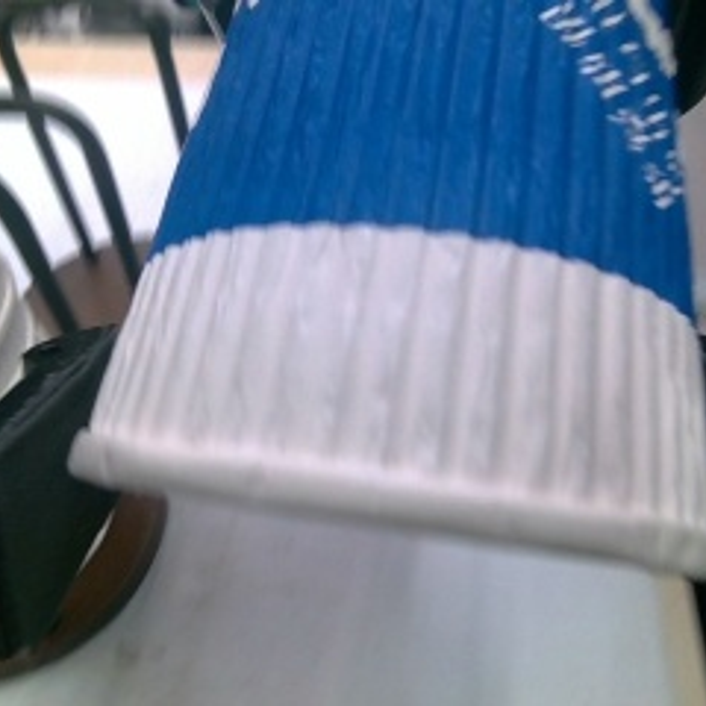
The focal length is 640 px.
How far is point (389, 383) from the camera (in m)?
0.062
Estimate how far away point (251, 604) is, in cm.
20.8
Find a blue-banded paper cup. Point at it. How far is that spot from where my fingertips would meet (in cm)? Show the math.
Where the fingertips would meet: at (375, 395), depth ~ 11.4 cm
Blue-banded paper cup: at (410, 360), depth ~ 6.3 cm
Ahead = object depth - fingertip depth = 6.3 - 11.4 = -5.1 cm
Right of the fingertips ~ -0.1 cm
Down from the fingertips ~ -0.7 cm
Total distance = sqrt(ahead**2 + right**2 + down**2) = sqrt((-5.1)**2 + (-0.1)**2 + (-0.7)**2) = 5.1 cm
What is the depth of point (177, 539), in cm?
22.5
